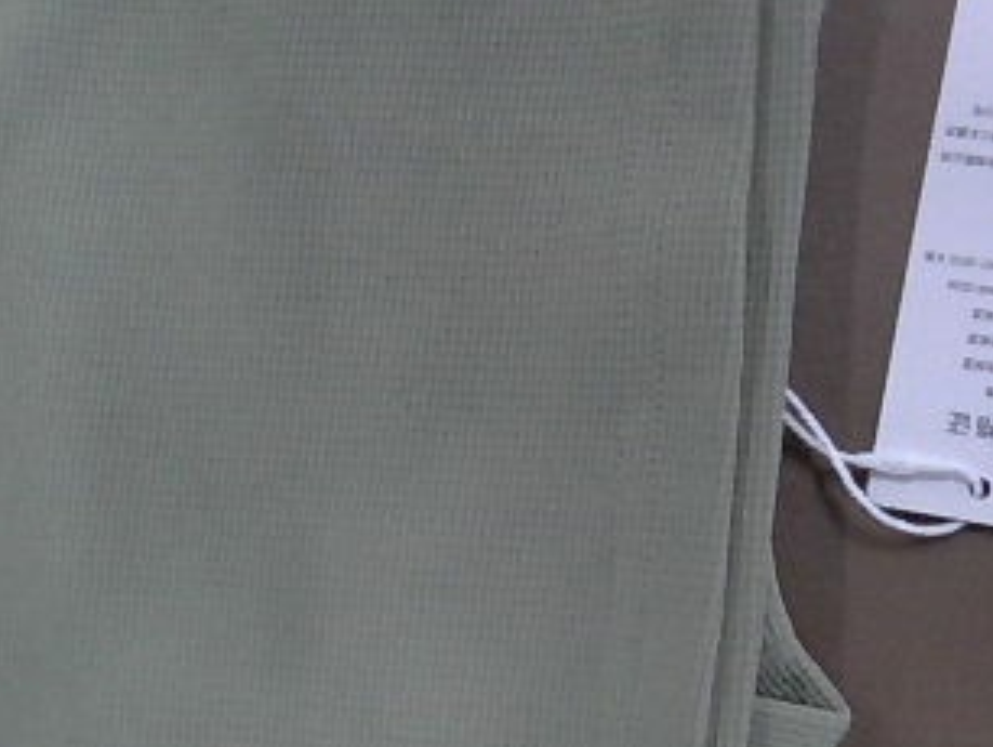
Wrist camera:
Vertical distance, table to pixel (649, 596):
0.0 centimeters
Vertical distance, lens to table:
28.4 centimeters
